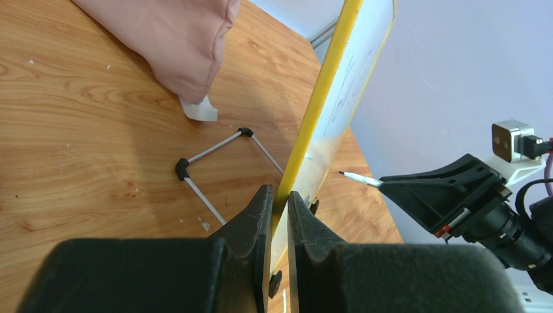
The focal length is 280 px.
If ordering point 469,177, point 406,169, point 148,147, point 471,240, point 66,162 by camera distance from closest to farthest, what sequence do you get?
point 66,162, point 148,147, point 469,177, point 471,240, point 406,169

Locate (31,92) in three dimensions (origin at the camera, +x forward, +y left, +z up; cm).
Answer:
(22.5, 20.2, 5.4)

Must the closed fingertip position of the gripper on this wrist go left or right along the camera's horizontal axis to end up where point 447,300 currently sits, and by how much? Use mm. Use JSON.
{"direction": "right", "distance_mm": 19}

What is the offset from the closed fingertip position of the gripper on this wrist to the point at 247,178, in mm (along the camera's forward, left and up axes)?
(231, 45, -8)

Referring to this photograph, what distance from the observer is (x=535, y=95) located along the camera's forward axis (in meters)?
0.662

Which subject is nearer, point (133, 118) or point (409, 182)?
point (133, 118)

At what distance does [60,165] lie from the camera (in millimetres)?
218

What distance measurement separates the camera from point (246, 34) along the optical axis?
22.51 inches

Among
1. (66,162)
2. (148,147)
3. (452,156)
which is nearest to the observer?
(66,162)

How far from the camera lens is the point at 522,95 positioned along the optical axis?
2.216 ft

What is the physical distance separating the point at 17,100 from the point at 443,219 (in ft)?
1.402

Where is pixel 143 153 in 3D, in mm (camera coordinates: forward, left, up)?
(277, 136, 6)

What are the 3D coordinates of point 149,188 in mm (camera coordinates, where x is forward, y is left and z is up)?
(266, 126, -28)

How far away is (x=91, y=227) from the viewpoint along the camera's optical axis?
0.215 meters

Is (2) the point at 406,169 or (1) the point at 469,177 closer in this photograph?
(1) the point at 469,177

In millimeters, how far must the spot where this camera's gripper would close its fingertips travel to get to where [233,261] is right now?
109

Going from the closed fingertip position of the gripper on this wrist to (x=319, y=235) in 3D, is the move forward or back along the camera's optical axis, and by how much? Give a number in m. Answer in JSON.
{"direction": "back", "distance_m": 0.065}

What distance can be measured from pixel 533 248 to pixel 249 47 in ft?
1.762

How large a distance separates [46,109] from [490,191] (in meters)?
0.440

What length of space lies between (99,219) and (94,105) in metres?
0.110

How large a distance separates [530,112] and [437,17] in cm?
34.0

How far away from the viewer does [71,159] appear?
8.88 inches

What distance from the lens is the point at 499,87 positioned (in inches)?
27.48

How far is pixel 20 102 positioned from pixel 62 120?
2.8 centimetres

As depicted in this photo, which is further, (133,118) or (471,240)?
(471,240)

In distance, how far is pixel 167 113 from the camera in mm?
324

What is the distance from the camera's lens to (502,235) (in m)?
0.324
